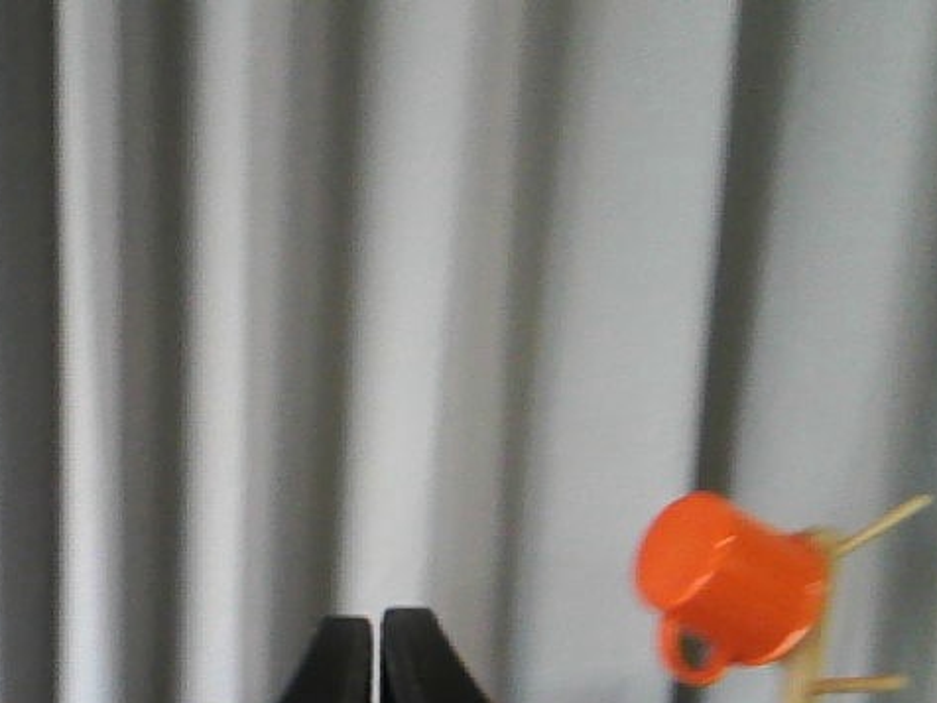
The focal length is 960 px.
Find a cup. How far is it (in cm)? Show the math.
Location: (739, 585)
Edges: (702, 494), (764, 662)
Size in pixels = sqrt((764 - 702)^2 + (662 - 494)^2) = 179 px
Physical size ≈ 9.2 cm
Distance from the camera = focal length * physical size / size in pixels = 960 * 9.2 / 179 = 49.3 cm
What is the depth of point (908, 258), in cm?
64.1
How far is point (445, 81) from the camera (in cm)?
56.9
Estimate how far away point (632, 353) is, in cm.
62.5
